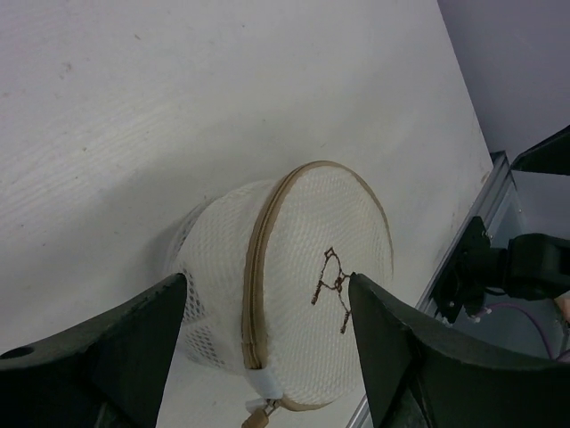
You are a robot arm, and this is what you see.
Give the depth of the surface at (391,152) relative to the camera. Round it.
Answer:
The surface at (391,152) sits 19 in from the camera.
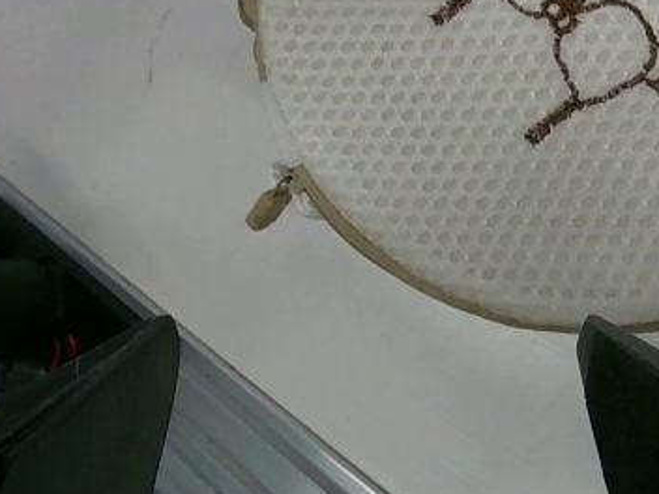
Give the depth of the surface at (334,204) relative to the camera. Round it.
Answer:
The surface at (334,204) sits 7 in from the camera.
